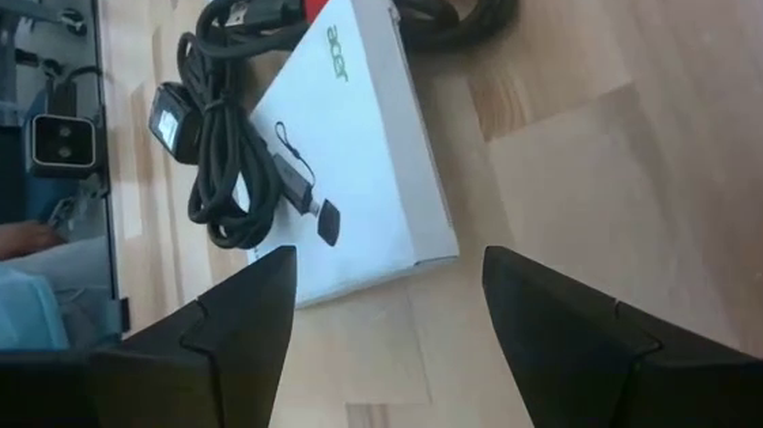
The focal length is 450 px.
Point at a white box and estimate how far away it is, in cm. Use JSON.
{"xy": [340, 99], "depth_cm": 13.0}
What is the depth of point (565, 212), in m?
0.128
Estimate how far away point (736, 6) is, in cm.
10.3
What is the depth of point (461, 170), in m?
0.150
